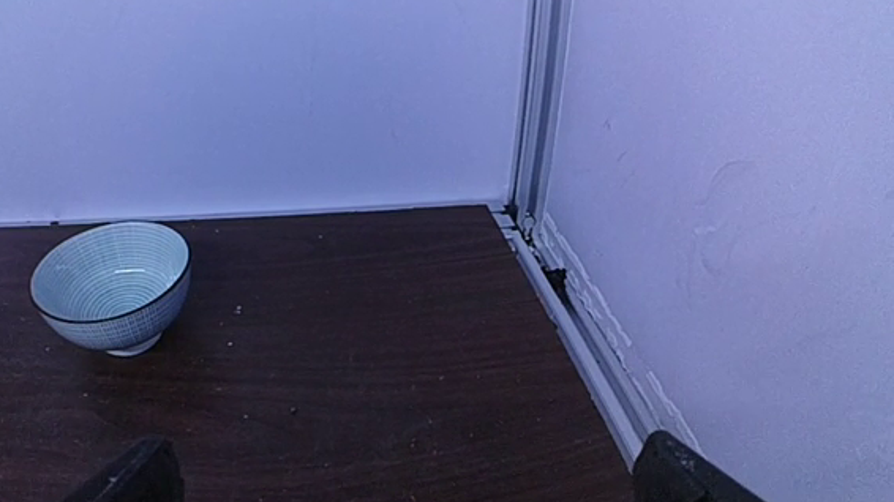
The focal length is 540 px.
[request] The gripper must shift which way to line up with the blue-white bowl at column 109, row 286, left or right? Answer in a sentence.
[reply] Horizontally, the blue-white bowl is offset from the gripper to the left.
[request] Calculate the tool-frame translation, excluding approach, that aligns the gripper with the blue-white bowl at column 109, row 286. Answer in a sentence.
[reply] It's 8.0 inches left and 4.4 inches down in the gripper's frame.
